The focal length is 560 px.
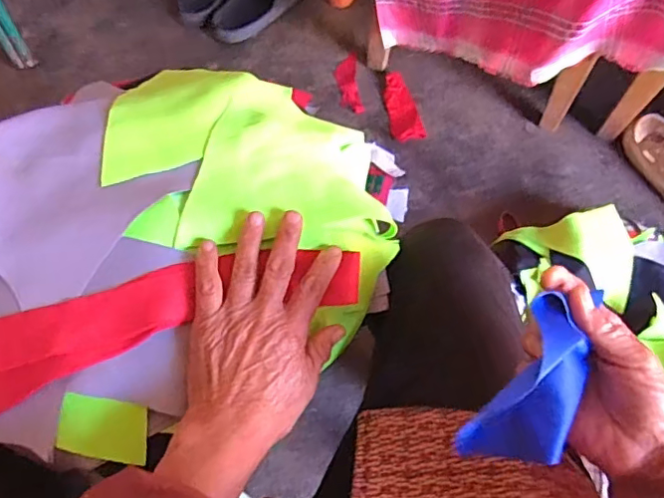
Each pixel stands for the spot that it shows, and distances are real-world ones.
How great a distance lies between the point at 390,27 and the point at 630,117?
0.447m

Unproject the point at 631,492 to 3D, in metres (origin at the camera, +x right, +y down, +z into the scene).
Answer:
(0.176, 0.143, 0.327)

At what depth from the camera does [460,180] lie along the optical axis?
99.9cm

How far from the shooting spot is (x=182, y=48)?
1.137 meters

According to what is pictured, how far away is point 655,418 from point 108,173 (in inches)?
15.93

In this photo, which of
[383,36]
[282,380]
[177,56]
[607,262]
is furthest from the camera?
[177,56]

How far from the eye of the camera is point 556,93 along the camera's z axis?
94.8cm

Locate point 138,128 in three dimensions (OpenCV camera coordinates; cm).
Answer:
(-15.6, -9.7, 44.9)

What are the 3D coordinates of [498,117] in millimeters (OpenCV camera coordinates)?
(316, -251, 1056)

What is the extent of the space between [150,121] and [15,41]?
2.606 feet

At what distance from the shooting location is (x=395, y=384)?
0.450 m

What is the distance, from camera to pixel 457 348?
443mm

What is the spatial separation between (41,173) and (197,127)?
0.122m

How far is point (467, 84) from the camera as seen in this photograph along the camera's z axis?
1098 millimetres

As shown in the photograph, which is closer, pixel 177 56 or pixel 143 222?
pixel 143 222

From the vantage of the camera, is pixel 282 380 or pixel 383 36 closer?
pixel 282 380

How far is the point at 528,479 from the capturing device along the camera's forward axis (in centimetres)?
36.1

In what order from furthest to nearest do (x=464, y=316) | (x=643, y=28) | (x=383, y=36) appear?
(x=383, y=36), (x=643, y=28), (x=464, y=316)

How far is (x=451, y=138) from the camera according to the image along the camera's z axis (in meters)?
1.032

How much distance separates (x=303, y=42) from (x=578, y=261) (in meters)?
0.704

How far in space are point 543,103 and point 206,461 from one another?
0.931 meters

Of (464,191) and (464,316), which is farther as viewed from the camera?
(464,191)

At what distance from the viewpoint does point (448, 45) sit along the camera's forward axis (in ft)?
3.025
